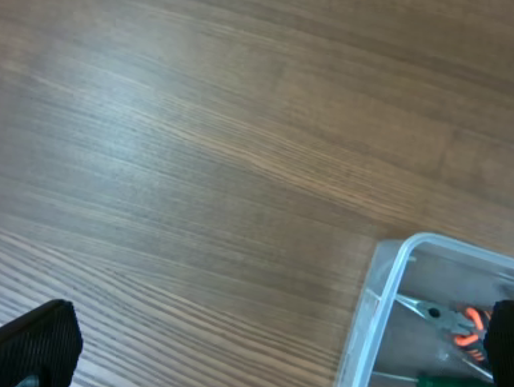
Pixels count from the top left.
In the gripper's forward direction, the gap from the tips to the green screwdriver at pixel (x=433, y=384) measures 17 cm.
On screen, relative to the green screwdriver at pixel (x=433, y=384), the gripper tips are higher.
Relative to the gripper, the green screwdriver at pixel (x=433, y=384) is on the right.
